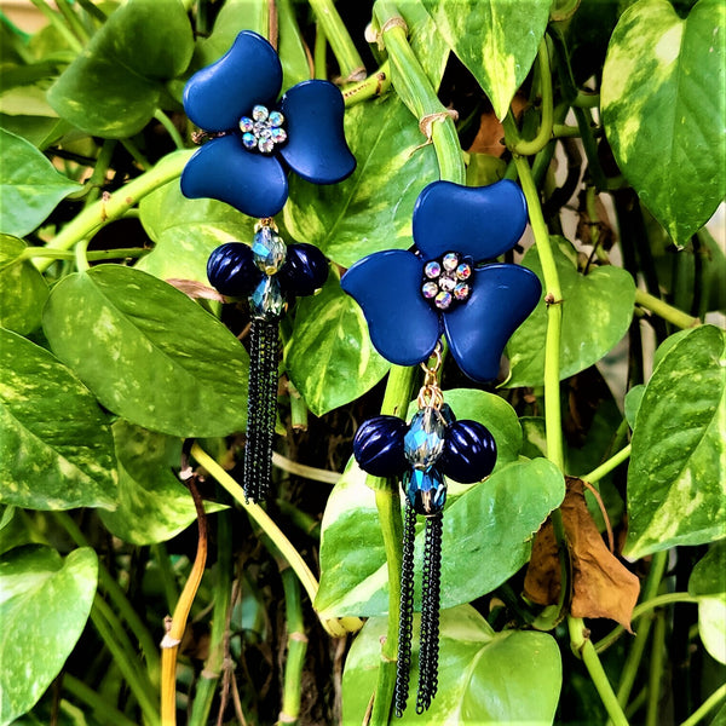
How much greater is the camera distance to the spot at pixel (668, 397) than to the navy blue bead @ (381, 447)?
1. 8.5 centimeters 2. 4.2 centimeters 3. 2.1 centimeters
2

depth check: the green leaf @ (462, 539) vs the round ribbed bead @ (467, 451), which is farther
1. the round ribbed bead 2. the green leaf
2

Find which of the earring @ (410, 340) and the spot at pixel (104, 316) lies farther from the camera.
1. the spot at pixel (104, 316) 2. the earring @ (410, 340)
1

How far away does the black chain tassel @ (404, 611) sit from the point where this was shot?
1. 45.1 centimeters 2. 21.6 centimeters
2

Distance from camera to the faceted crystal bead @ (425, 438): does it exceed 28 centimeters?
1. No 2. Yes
1

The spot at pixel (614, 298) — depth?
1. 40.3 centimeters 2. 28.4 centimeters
2

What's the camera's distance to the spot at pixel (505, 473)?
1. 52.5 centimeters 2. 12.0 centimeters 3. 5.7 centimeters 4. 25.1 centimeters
4

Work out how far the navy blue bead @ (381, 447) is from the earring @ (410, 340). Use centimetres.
2.0 centimeters.

